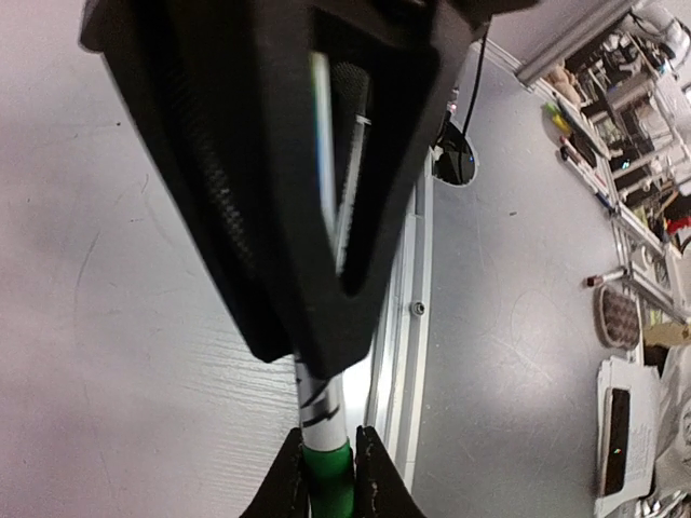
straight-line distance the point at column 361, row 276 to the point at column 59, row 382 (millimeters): 226
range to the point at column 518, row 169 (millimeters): 437
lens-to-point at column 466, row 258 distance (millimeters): 338
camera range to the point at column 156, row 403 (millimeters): 202
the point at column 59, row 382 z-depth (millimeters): 178
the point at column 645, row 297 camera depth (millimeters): 530
